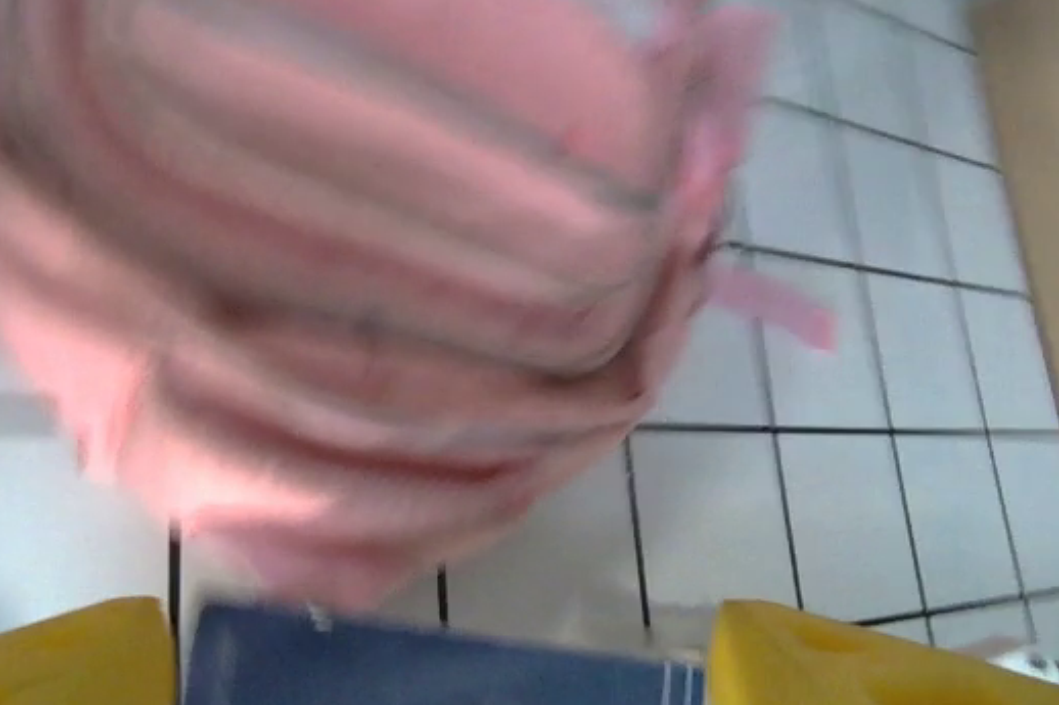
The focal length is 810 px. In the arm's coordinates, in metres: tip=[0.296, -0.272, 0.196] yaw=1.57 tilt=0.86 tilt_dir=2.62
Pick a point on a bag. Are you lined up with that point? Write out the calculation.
Bag: at (328, 158)
Spot straight below the gripper: (127, 588)
Gap right in the image ≈ 0.037 m
Gap up in the image ≈ 0.130 m
Image right, in the arm's axes = (cos(yaw), sin(yaw)) = (cos(1.57), sin(1.57)) = (0.001, 1.000)
Image up, in the arm's axes = (-sin(yaw), cos(yaw)) = (-1.000, 0.001)
Move = gap right · image right + gap up · image up = 0.037 · (0.001, 1.000) + 0.130 · (-1.000, 0.001) = (-0.130, 0.037) m
Target = tip + move = (0.296, -0.272) + (-0.130, 0.037) = (0.166, -0.235) m
Distance to move = √((-0.130)² + 0.037²) = 0.135 m
Lined up (within 0.02 m)? 0.135 ≥ 0.02, so no
